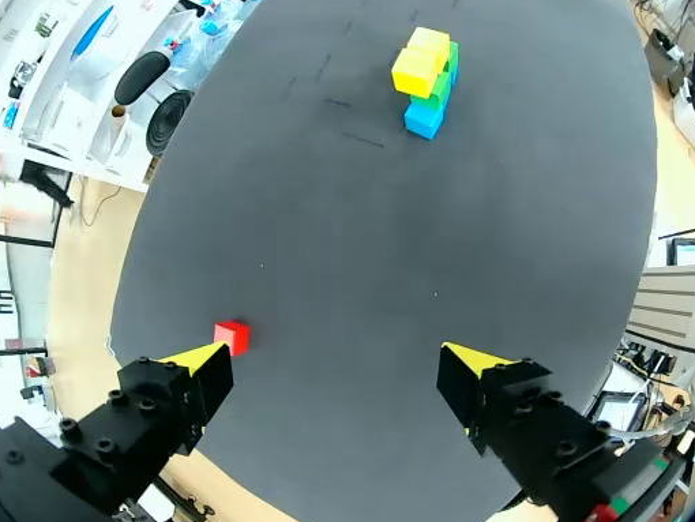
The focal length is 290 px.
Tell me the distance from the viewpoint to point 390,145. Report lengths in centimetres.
approx. 28.1 cm
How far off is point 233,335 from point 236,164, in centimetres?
approx. 21.0 cm
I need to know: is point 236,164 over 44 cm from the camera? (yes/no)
no
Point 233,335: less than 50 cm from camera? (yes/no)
yes
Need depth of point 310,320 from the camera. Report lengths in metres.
approx. 0.296 m
